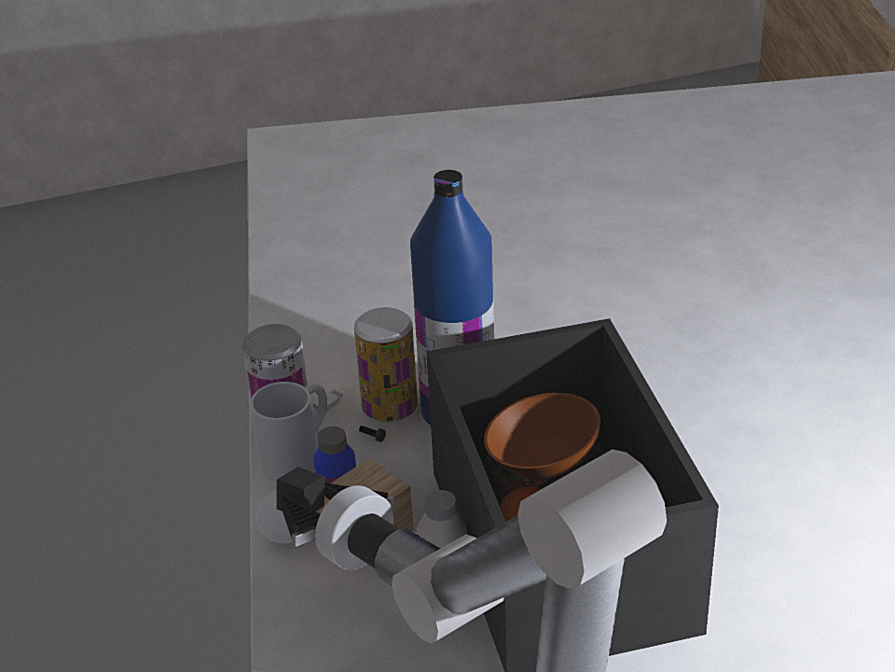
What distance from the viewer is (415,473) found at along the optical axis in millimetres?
1611

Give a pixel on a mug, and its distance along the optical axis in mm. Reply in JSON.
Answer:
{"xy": [289, 431], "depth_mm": 1566}

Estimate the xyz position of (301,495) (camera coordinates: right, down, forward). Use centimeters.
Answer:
(-14.0, 15.2, 139.4)

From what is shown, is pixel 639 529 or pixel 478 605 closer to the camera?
pixel 639 529

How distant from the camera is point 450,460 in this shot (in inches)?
58.11

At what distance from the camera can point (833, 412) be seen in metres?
1.67

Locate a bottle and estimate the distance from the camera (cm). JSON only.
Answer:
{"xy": [450, 276], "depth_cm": 153.7}

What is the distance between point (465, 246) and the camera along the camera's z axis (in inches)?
60.11

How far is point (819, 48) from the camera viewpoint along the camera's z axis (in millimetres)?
3668

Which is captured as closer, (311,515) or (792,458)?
(311,515)

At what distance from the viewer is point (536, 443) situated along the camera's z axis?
150.1cm

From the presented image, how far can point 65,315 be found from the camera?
338.5 cm

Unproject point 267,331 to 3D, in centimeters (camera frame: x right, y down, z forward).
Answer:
(-20.2, -0.5, 162.9)

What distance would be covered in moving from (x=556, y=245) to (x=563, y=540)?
105.5 cm

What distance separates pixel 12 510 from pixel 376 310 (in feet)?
4.84

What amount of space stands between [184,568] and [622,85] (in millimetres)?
2128

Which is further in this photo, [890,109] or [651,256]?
[890,109]

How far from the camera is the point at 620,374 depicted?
1.50m

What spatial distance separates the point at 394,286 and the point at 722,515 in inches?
22.66
